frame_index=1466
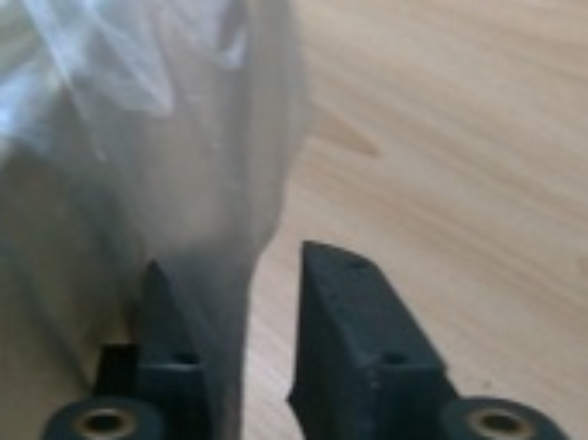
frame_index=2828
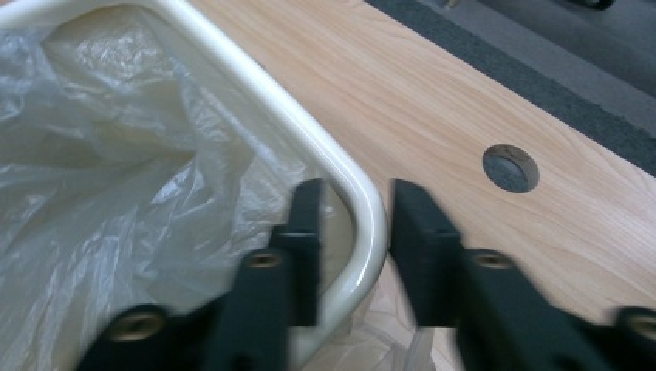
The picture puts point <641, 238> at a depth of 264 mm.
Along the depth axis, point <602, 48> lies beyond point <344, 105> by 989 mm.
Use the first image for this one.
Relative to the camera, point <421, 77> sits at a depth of 247 mm.
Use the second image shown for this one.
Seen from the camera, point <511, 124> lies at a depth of 314 mm.
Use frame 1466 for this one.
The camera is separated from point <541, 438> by 70 mm.
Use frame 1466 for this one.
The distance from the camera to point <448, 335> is 201 mm.
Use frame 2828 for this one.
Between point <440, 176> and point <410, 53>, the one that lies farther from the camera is point <410, 53>.
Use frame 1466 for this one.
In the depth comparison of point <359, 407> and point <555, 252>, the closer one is point <359, 407>.
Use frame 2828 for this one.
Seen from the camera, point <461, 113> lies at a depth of 316 mm.
